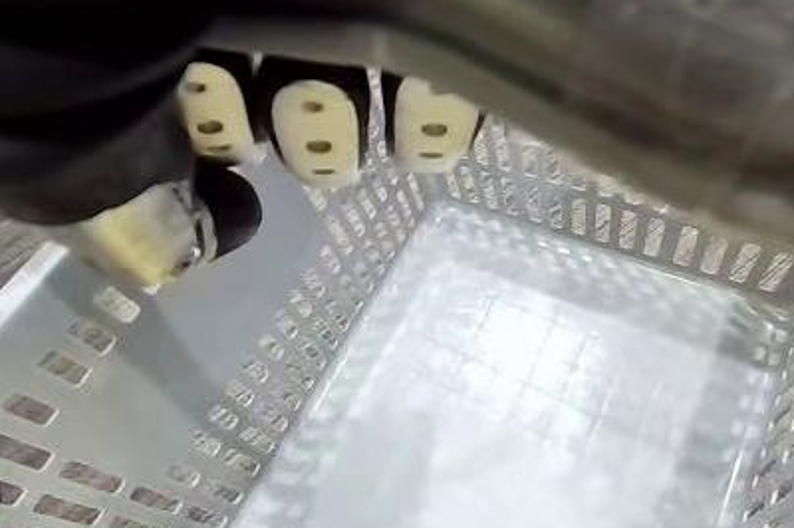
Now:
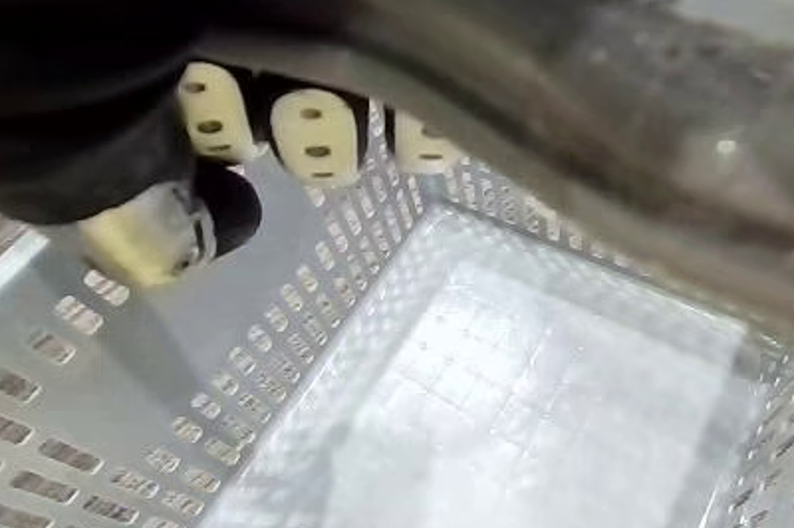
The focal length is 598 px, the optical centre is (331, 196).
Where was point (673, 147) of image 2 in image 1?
moved
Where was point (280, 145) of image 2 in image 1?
on the gripper
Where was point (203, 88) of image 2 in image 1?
on the gripper
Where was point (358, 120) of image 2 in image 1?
on the gripper
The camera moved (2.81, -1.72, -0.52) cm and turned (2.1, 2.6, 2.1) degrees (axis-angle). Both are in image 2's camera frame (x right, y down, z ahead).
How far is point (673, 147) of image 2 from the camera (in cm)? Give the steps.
In image 1: it moved, so can't triangulate
Estimated depth ≈ 6.7 cm
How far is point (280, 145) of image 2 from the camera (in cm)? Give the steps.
In image 1: it moves with the camera, so can't triangulate
Estimated depth ≈ 10.2 cm
